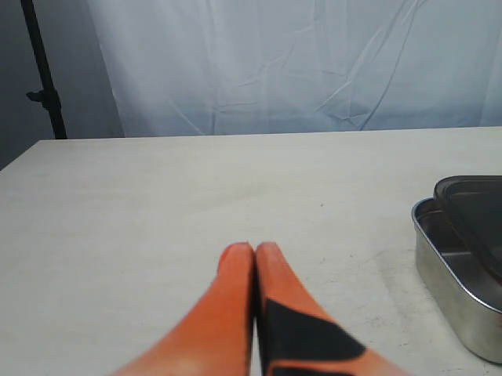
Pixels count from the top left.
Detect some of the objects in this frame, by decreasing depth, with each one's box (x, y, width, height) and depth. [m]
black metal pole: [20, 0, 47, 139], 0.734 m
white plastic sheet: [88, 0, 414, 136], 0.727 m
black plastic tray: [434, 175, 68, 104], 0.366 m
silver metal pot: [412, 198, 90, 165], 0.275 m

